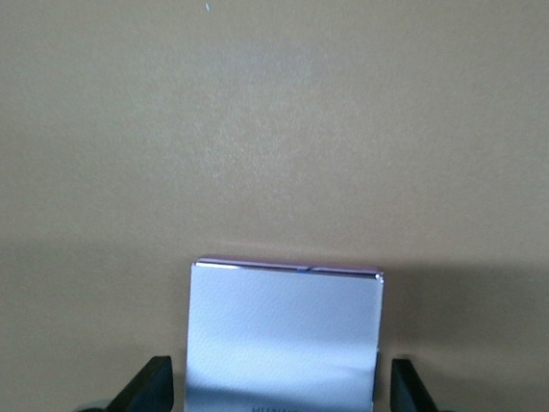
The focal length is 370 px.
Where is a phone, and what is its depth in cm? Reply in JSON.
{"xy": [281, 361], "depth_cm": 13.6}
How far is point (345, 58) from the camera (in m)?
0.151
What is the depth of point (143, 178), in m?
0.160
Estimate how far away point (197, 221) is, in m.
0.159
